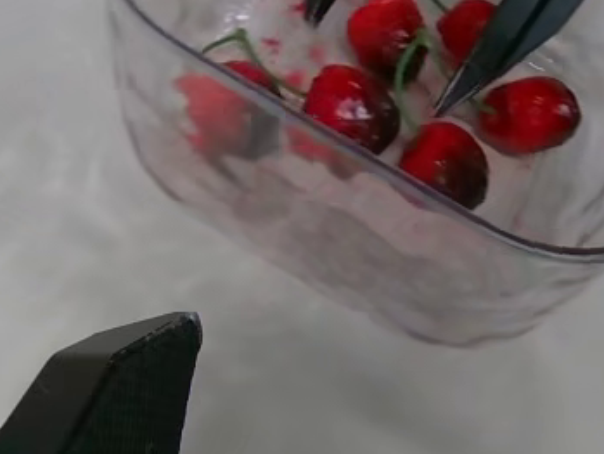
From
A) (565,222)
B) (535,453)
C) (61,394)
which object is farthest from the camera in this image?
(565,222)

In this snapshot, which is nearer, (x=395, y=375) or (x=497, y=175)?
(x=395, y=375)

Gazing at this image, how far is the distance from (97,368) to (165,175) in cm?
13.9

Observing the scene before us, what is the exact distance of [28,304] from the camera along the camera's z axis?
0.184 meters

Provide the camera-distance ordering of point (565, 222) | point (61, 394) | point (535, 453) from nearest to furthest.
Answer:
point (61, 394)
point (535, 453)
point (565, 222)

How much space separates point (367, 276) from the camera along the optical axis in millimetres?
195

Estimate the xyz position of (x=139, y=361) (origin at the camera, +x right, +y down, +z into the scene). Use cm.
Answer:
(-1.9, 1.6, 8.0)

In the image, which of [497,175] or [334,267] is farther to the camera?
[497,175]

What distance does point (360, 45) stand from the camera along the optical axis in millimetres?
240

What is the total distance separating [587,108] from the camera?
0.849 ft

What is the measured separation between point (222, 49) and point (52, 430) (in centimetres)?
18.9

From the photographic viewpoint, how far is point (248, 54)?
23.7 cm

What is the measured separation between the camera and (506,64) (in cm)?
19.4

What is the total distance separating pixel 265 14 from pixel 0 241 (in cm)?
11.8

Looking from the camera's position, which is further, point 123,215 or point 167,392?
point 123,215

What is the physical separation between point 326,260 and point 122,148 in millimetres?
70

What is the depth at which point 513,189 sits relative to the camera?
23.3 centimetres

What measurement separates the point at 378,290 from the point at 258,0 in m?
0.117

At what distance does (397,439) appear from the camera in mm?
181

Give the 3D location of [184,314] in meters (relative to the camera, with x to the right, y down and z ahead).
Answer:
(-0.017, 0.013, 0.100)

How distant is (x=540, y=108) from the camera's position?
233 mm

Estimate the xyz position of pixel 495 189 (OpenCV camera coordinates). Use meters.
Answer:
(0.067, -0.013, 0.232)

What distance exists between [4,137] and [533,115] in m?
0.168
